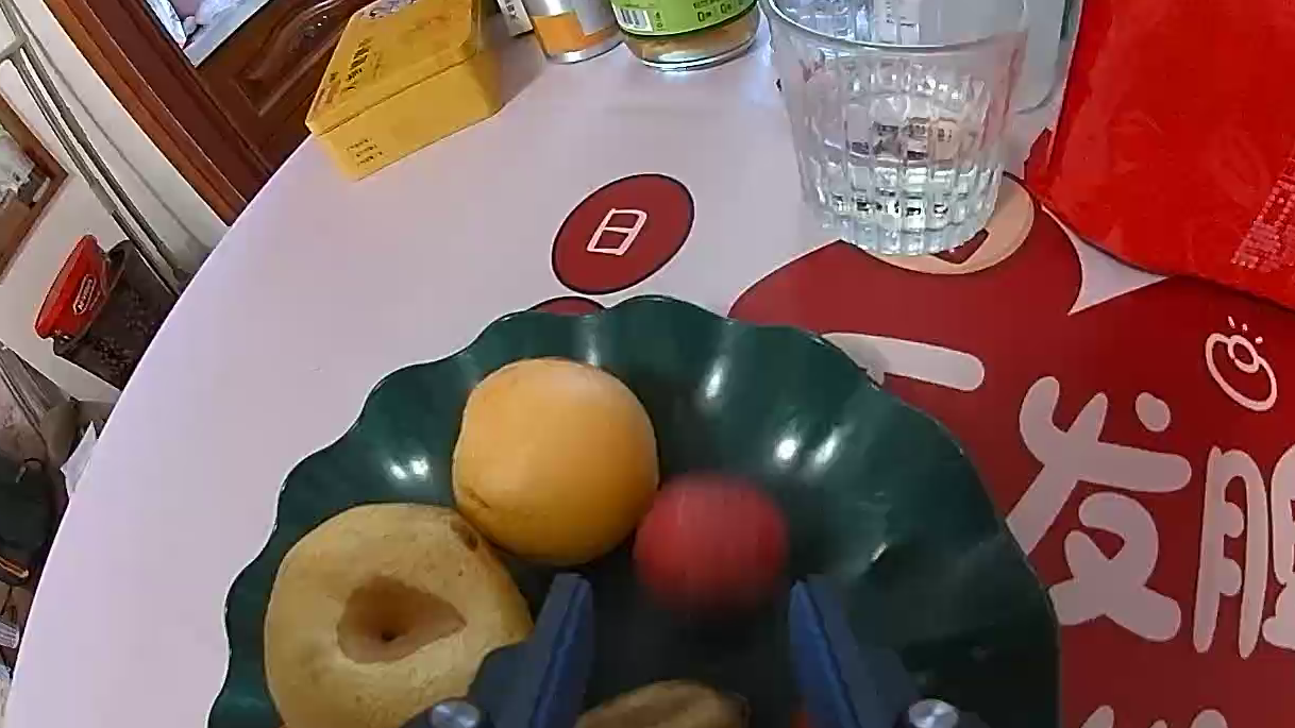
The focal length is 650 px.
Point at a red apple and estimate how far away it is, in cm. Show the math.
Pixel: (715, 538)
Edge pixels: (634, 544), (787, 544)
Span in the image = 787 - 634 = 153 px
Actual span ≈ 3.7 cm
Depth = focal length · actual span / span in the image = 650 · 3.7 / 153 = 15.7 cm
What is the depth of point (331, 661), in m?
0.112
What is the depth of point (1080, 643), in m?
0.144
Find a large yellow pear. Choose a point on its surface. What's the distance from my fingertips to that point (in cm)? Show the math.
Where the fingertips would meet: pixel (695, 602), depth ≈ 12.9 cm
Large yellow pear: pixel (555, 461), depth ≈ 14.7 cm
Ahead = object depth - fingertip depth = 14.7 - 12.9 = 1.8 cm
Right of the fingertips ≈ -3.2 cm
Down from the fingertips ≈ -2.8 cm
Distance = √(ahead² + right² + down²) = √(1.8² + (-3.2)² + (-2.8)²) = 4.6 cm
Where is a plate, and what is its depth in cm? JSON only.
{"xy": [886, 505], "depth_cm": 15.4}
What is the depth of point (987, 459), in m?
0.174
